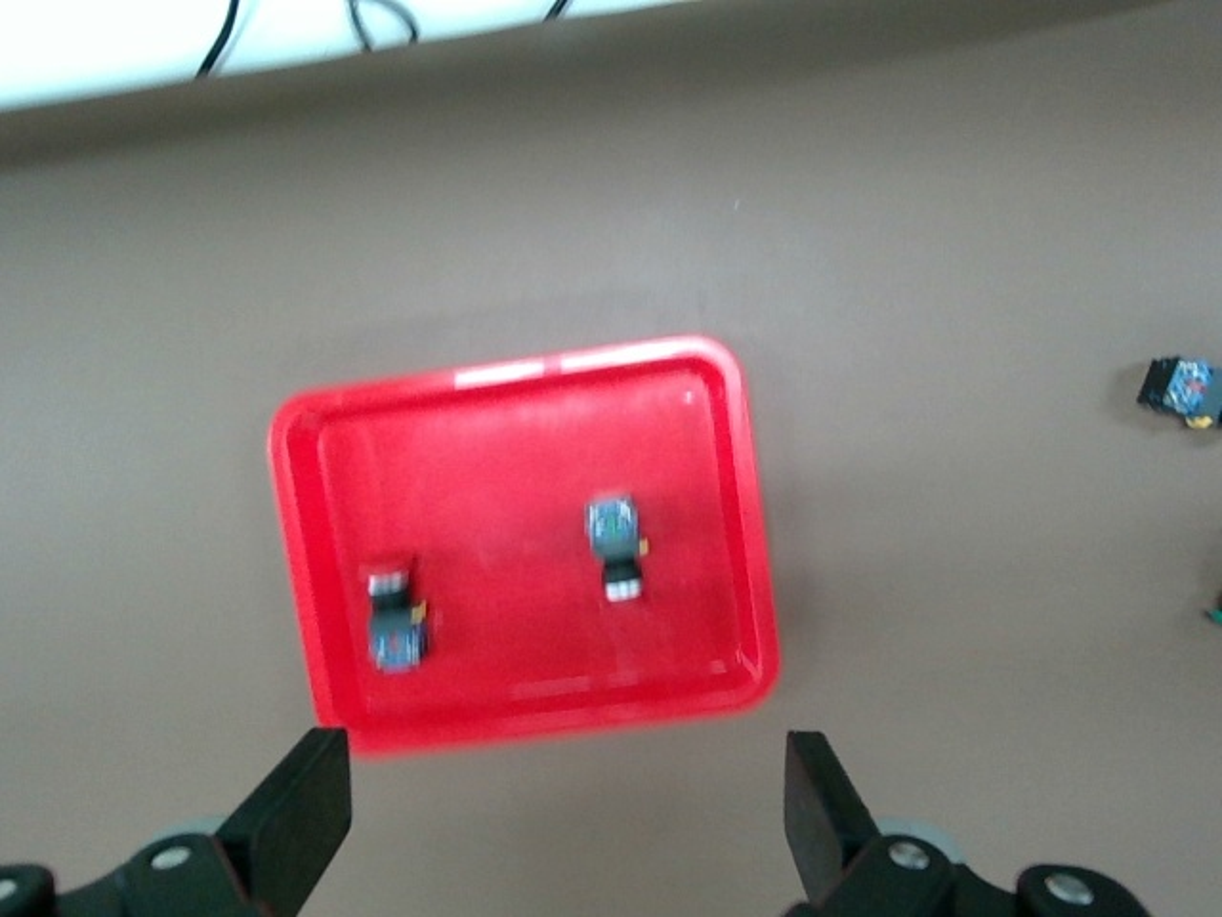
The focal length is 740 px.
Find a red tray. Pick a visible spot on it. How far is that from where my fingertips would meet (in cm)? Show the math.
Where the fingertips would meet: pixel (570, 746), depth: about 16.4 cm
Red tray: pixel (461, 476), depth: about 53.8 cm
Ahead = object depth - fingertip depth = 53.8 - 16.4 = 37.4 cm
Right of the fingertips: about -10.3 cm
Down from the fingertips: about -5.5 cm
Total distance = sqrt(ahead^2 + right^2 + down^2) = sqrt(37.4^2 + (-10.3)^2 + (-5.5)^2) = 39.2 cm
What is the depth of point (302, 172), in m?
0.524
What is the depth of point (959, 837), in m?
0.546
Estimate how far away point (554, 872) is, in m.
0.558
